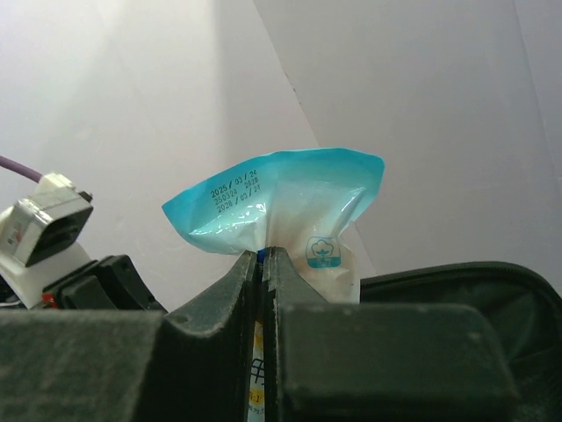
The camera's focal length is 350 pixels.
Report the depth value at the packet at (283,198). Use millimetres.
132 mm

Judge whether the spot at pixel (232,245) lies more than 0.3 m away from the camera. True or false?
False

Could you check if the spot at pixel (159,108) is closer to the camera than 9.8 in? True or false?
False

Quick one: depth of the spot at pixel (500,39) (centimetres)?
40 cm

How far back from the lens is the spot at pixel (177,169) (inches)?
25 in

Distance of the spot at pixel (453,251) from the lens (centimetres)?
58 cm

